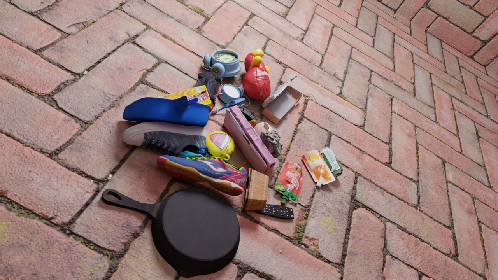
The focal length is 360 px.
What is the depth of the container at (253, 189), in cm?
99.7
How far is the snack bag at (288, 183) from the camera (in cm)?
109.6
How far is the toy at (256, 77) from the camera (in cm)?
131.2
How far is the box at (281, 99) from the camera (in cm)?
132.3
